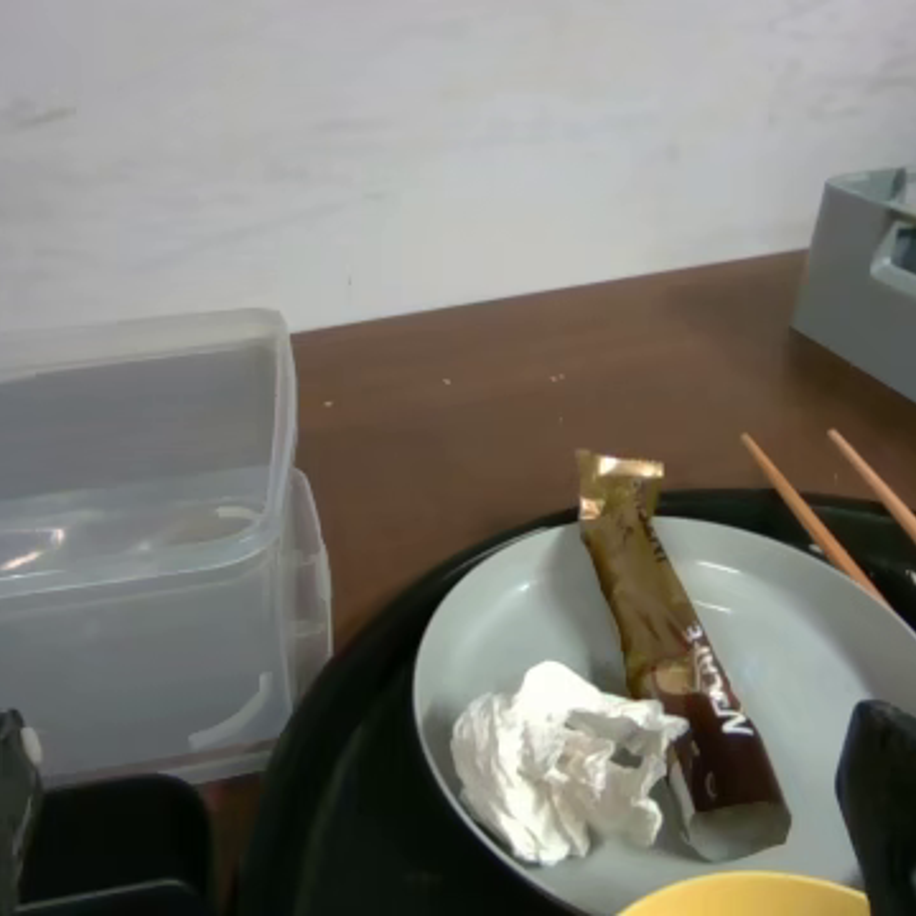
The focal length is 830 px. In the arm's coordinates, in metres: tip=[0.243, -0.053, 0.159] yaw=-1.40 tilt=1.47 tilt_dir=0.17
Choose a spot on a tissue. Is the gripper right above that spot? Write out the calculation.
Tissue: pixel (558, 759)
Going straight down, the gripper lands: below the image
Gap right in the image ≈ 0.030 m
Gap up in the image ≈ 0.103 m
Image right, in the arm's axes = (cos(yaw), sin(yaw)) = (cos(-1.40), sin(-1.40)) = (0.170, -0.985)
Image up, in the arm's axes = (-sin(yaw), cos(yaw)) = (0.985, 0.170)
Move = gap right * image right + gap up * image up = 0.030 * (0.170, -0.985) + 0.103 * (0.985, 0.170) = (0.107, -0.012) m
Goal = tip + move = (0.243, -0.053) + (0.107, -0.012) = (0.350, -0.065) m
Length of the move = sqrt(0.107^2 + (-0.012)^2) = 0.108 m
Lined up (within 0.02 m)? 0.108 >= 0.02, so no
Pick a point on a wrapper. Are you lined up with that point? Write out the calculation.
Wrapper: pixel (673, 647)
Going straight down, the gripper lands: below the image
Gap right in the image ≈ 0.077 m
Gap up in the image ≈ 0.154 m
Image right, in the arm's axes = (cos(yaw), sin(yaw)) = (cos(-1.40), sin(-1.40)) = (0.170, -0.985)
Image up, in the arm's axes = (-sin(yaw), cos(yaw)) = (0.985, 0.170)
Move = gap right * image right + gap up * image up = 0.077 * (0.170, -0.985) + 0.154 * (0.985, 0.170) = (0.165, -0.050) m
Goal = tip + move = (0.243, -0.053) + (0.165, -0.050) = (0.408, -0.103) m
Length of the move = sqrt(0.165^2 + (-0.050)^2) = 0.172 m
Lined up (within 0.02 m)? 0.172 >= 0.02, so no
